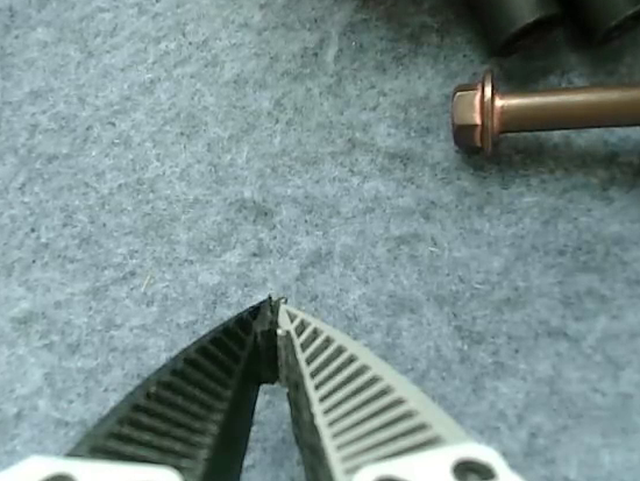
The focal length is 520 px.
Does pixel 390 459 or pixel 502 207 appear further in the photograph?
pixel 502 207

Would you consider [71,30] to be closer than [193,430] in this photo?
No

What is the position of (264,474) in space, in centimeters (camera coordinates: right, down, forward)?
(-1.5, 6.1, 13.9)

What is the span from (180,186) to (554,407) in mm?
113

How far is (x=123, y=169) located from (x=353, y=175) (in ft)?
0.220

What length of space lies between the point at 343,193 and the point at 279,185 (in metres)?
0.018

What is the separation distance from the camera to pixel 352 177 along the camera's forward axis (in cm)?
14.1

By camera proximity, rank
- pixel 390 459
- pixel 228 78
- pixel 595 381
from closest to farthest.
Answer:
pixel 390 459 → pixel 595 381 → pixel 228 78

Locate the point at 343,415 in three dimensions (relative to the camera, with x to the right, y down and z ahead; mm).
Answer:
(4, 29, 89)

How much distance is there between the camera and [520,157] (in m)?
0.135

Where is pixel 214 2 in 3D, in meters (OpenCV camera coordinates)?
(-0.031, -0.069, 0.152)

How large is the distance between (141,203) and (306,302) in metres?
0.056

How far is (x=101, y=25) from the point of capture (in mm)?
157

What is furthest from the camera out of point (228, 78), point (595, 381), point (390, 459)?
point (228, 78)

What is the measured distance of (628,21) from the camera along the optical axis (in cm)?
12.6

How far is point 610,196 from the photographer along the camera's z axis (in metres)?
0.131

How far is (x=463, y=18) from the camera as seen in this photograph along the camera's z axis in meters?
0.140

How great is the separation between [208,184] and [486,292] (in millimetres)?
80

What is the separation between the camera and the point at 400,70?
0.142 meters

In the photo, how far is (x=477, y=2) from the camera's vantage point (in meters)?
0.132

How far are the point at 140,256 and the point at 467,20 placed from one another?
11.1cm

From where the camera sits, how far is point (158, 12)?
0.155m

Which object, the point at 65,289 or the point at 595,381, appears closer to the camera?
the point at 595,381
